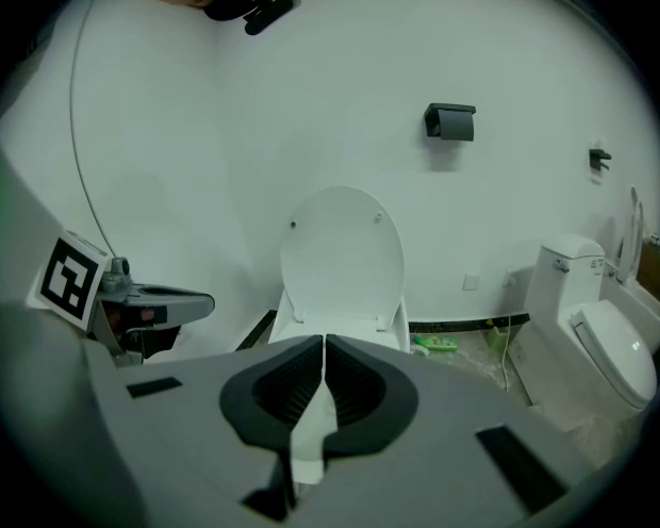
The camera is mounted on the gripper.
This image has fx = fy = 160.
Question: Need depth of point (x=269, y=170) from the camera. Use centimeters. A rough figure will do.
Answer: 70

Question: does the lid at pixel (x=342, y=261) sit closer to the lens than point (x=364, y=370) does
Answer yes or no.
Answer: No.

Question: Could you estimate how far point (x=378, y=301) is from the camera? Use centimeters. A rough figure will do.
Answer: 44

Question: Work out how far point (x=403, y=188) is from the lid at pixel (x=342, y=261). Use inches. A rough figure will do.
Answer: 17

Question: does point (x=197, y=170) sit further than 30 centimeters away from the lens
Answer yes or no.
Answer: Yes.

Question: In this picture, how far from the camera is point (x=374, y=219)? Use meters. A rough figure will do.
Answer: 0.40

